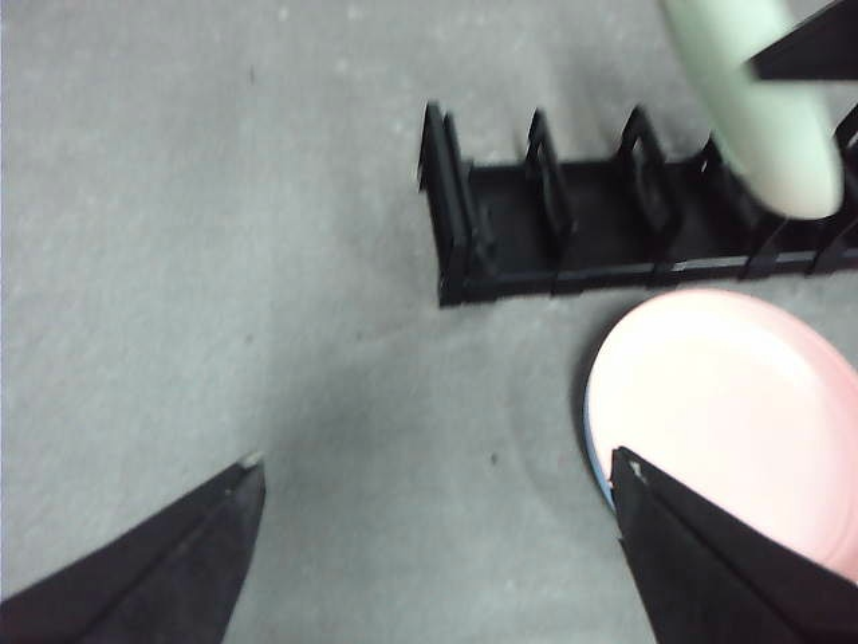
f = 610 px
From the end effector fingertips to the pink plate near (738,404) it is 36 cm.
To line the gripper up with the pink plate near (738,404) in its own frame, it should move 20 cm to the right and 13 cm down.
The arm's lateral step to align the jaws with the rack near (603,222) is 13 cm to the right.
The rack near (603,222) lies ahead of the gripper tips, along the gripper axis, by 36 cm.
